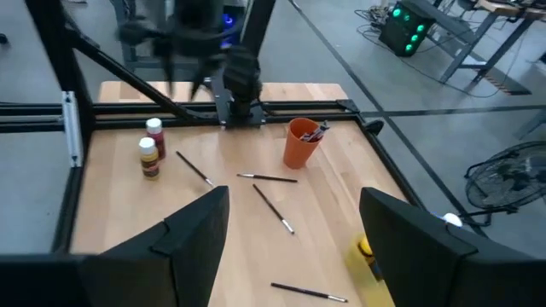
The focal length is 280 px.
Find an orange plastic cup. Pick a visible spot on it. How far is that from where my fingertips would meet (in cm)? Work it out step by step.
Where the fingertips would meet: at (298, 198), depth ≈ 10.9 cm
Orange plastic cup: at (302, 145), depth ≈ 61.0 cm
Ahead = object depth - fingertip depth = 61.0 - 10.9 = 50.1 cm
Right of the fingertips ≈ 5.7 cm
Down from the fingertips ≈ -3.2 cm
Total distance = √(ahead² + right² + down²) = √(50.1² + 5.7² + (-3.2)²) = 50.5 cm
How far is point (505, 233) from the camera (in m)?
1.806
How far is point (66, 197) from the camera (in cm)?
51.2
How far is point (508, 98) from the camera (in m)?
3.203
